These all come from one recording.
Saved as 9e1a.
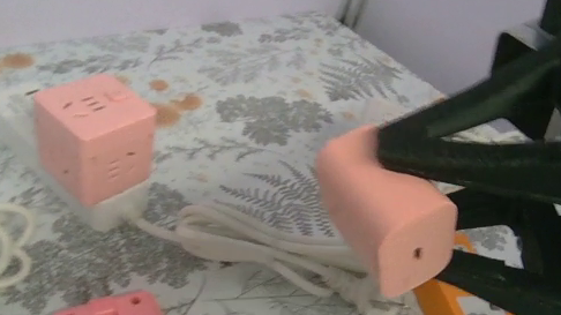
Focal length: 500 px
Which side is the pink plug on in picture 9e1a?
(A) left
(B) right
(B)
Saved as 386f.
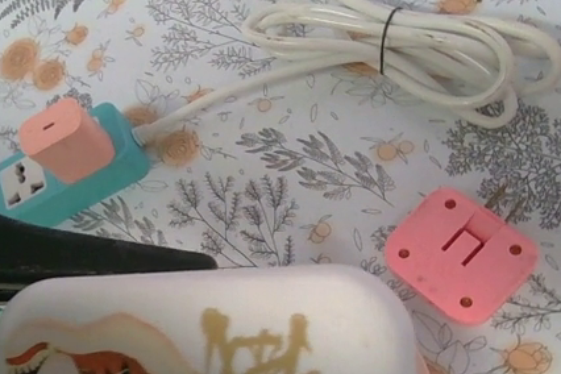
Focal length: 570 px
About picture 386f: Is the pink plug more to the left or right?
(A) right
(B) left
(A)
